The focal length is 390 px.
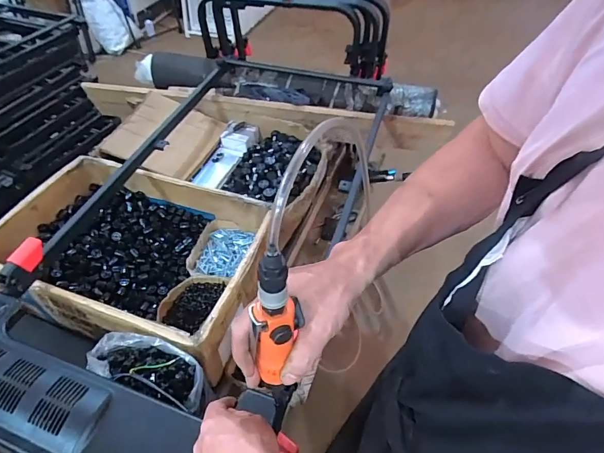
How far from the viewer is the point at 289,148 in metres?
1.045

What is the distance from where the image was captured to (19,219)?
790 millimetres

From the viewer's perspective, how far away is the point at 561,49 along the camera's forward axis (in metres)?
0.320

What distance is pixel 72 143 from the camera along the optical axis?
1.761m

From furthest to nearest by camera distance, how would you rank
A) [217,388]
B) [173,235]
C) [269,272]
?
1. [173,235]
2. [217,388]
3. [269,272]

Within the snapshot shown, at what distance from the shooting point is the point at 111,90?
1.196 metres

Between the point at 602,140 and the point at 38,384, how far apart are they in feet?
2.073

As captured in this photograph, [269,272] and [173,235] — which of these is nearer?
[269,272]

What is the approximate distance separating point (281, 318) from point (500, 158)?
0.926 ft

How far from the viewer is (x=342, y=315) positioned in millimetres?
387

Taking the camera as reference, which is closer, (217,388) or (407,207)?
(407,207)

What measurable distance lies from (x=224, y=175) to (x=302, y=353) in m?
0.767

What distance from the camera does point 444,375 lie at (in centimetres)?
33.2

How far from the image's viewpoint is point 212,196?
0.858 metres

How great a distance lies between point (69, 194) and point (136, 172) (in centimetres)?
20.0

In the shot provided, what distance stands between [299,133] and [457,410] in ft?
2.896

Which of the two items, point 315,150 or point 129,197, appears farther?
point 315,150

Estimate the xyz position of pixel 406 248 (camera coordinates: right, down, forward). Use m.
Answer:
(0.111, 0.024, 0.436)

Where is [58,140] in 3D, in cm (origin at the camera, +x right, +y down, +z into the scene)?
(-112.9, -39.9, 171.3)

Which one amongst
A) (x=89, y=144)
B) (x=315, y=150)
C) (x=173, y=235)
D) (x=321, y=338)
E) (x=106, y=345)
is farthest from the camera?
(x=89, y=144)

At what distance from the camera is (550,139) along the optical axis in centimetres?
29.5

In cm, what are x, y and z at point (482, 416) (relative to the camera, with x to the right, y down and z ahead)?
(12.6, 13.5, 29.0)

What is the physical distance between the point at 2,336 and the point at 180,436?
30.5 centimetres
